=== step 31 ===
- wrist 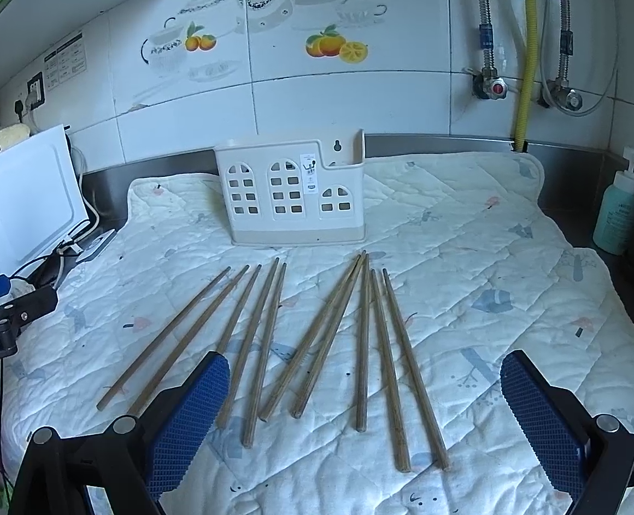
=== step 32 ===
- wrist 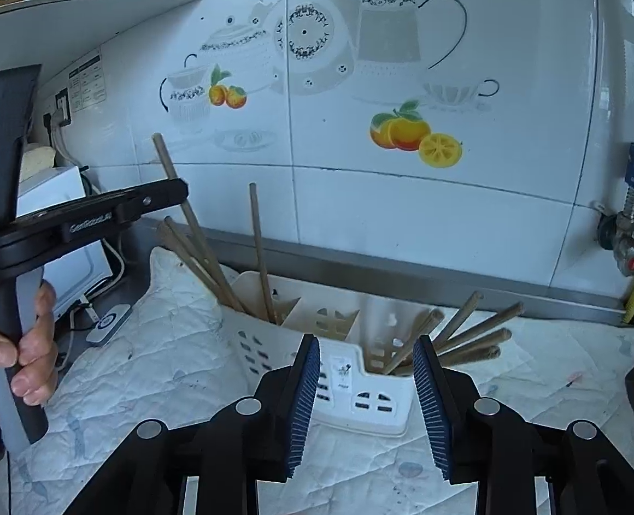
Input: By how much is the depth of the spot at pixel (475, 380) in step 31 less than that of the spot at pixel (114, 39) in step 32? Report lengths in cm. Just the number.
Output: 18.8
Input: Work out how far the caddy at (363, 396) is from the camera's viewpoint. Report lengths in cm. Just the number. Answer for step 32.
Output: 29.3
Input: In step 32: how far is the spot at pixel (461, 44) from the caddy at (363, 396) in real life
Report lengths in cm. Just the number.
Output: 35.3
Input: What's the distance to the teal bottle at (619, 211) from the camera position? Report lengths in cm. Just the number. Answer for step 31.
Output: 32.9
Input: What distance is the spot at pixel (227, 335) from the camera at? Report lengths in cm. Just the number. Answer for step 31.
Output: 32.0
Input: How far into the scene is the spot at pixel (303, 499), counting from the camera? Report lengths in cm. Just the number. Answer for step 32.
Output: 26.5
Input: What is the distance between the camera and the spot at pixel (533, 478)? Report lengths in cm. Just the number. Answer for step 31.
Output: 14.9
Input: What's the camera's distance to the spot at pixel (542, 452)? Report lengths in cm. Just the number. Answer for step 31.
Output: 6.3
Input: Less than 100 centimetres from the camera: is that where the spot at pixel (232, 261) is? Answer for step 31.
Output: Yes
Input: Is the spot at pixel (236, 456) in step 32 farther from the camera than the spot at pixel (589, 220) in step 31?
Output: No
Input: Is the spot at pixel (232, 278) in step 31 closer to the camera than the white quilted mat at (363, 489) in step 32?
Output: No
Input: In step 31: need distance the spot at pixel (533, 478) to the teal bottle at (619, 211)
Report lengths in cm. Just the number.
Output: 40.1
